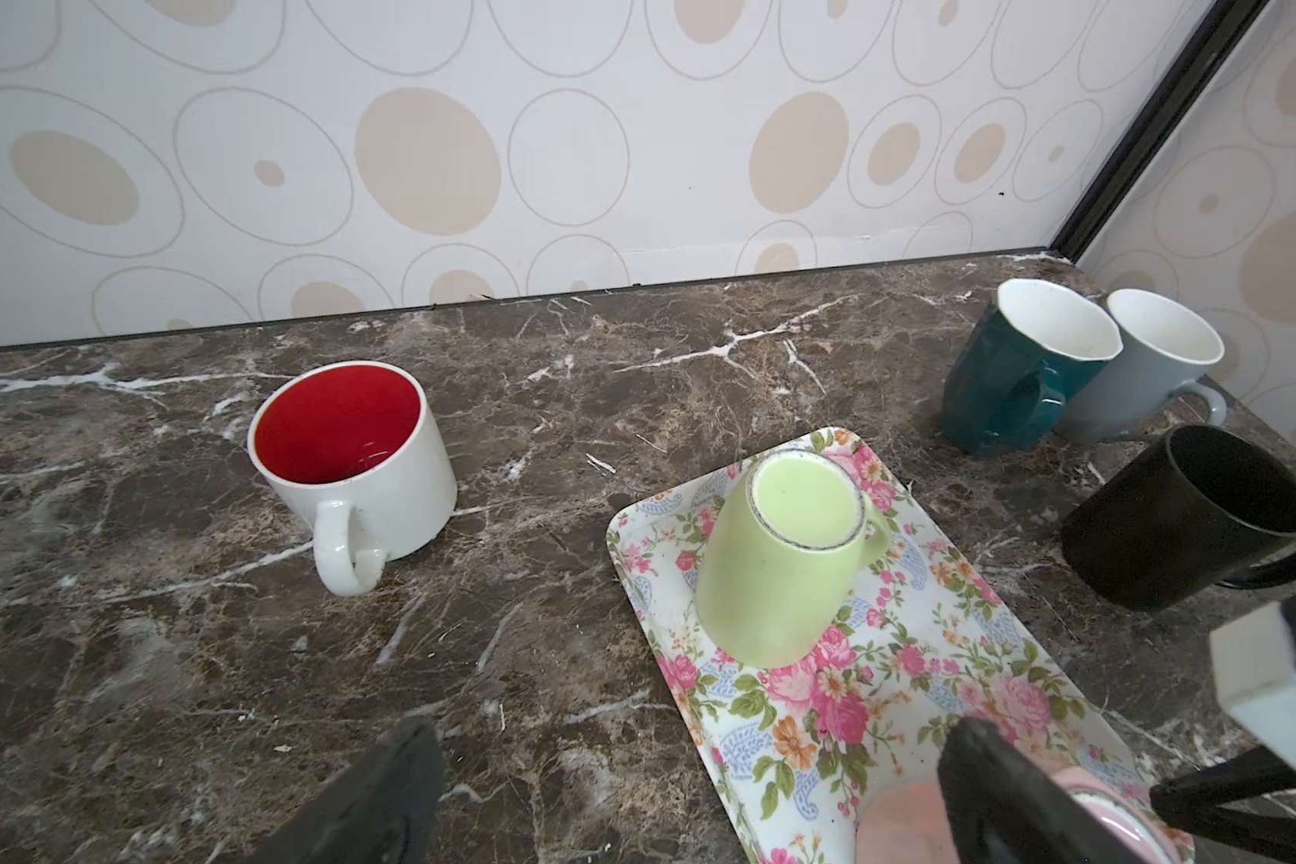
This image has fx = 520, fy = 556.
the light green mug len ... 12cm.
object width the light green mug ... 7cm.
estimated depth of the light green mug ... 24cm.
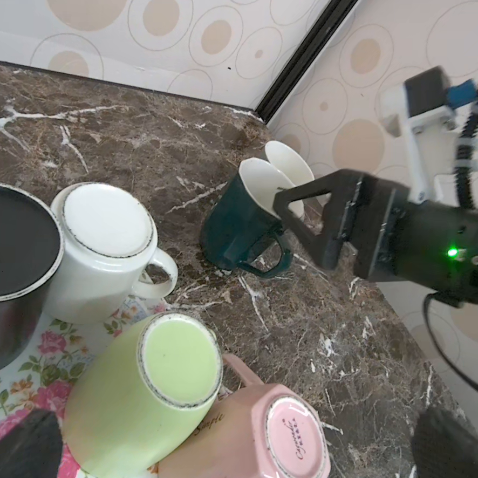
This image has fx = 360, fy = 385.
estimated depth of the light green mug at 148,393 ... 20cm.
